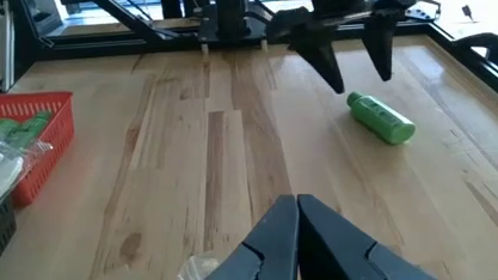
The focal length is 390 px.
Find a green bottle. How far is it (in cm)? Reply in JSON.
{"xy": [380, 121], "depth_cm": 45.7}
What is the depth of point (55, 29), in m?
0.783
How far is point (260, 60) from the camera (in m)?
0.661
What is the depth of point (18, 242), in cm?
35.2
